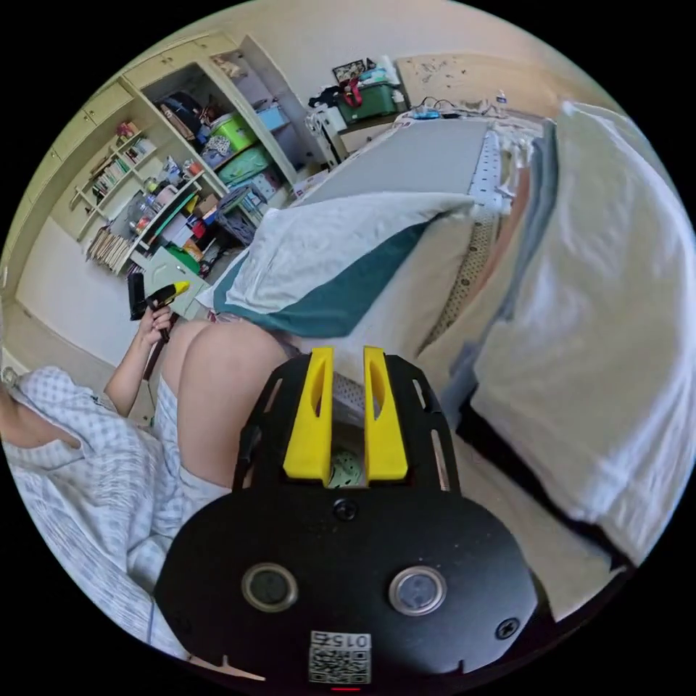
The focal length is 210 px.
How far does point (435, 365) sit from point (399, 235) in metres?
0.290

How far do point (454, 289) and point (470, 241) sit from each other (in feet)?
0.417

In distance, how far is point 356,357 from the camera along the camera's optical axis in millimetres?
306

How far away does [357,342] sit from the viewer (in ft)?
1.036

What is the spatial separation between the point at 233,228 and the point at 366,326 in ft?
8.363

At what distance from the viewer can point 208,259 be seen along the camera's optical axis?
8.693 feet

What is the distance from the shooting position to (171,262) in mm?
1775

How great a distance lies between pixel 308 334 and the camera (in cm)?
34.9

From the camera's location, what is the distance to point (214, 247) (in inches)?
103.66

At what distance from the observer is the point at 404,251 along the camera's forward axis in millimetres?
351

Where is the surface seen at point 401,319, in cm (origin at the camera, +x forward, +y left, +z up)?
(30.3, -8.2, 5.4)

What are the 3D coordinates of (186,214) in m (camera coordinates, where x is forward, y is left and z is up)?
(1.896, 2.190, 1.919)

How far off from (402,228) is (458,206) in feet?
0.498

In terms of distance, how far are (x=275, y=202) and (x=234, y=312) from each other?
300.9 cm

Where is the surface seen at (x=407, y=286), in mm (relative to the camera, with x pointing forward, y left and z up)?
(321, -100, 113)

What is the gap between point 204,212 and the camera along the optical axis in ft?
6.099

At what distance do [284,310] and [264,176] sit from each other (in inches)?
129.36

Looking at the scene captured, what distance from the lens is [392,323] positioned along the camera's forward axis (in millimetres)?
305
